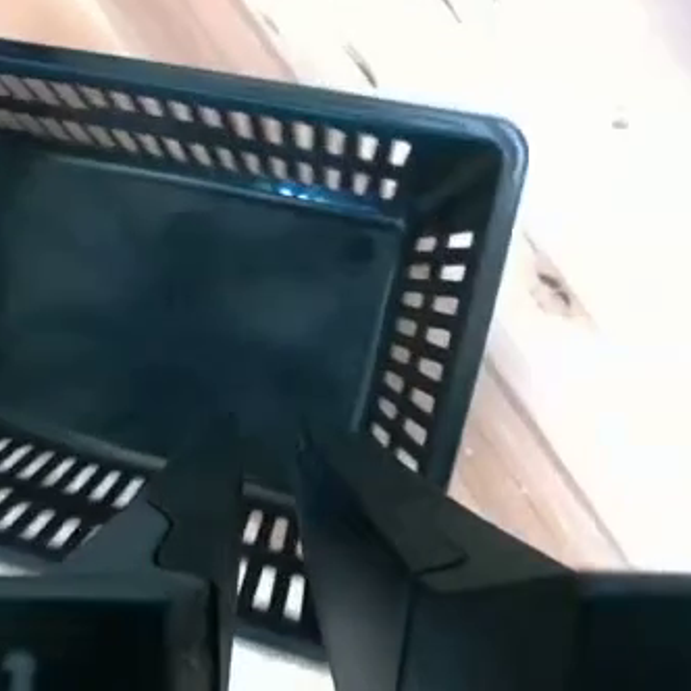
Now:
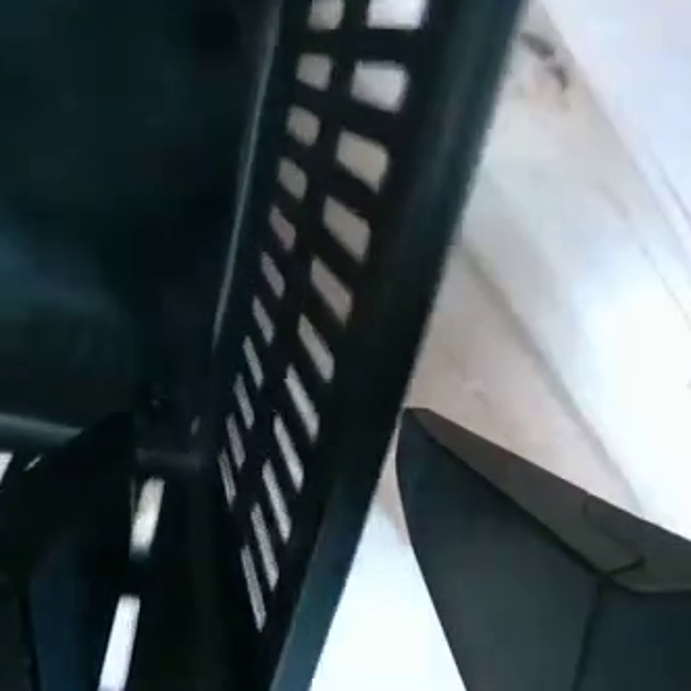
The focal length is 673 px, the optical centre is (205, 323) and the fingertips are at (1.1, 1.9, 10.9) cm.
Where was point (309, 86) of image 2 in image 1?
[416, 280]
